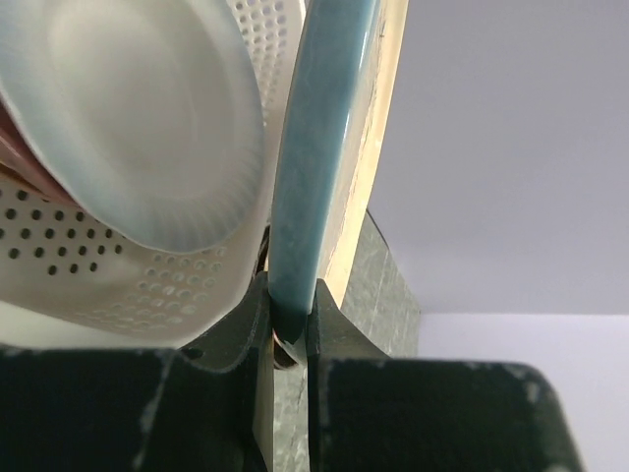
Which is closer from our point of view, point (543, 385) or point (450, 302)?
point (543, 385)

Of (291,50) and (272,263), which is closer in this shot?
(272,263)

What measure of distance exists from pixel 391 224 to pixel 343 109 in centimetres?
70.7

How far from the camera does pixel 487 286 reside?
914mm

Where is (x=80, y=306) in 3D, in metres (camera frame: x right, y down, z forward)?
(-0.137, 0.040, 0.224)

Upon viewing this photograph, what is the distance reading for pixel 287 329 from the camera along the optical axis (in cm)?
9.1

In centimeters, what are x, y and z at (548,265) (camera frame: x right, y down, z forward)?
(48.2, 5.6, 78.0)

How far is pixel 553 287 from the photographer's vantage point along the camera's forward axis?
2.784 ft

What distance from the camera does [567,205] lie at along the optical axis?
61.4 cm

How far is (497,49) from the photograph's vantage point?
42.1 centimetres

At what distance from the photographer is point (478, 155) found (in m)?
0.567

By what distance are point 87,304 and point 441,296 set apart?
920mm

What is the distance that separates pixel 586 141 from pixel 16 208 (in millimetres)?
607

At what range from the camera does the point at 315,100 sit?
86 millimetres

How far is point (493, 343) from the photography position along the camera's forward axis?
987mm

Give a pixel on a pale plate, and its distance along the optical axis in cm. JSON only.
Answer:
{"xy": [147, 118], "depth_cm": 26.2}

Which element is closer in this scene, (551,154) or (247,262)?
(247,262)

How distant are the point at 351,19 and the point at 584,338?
107.9cm
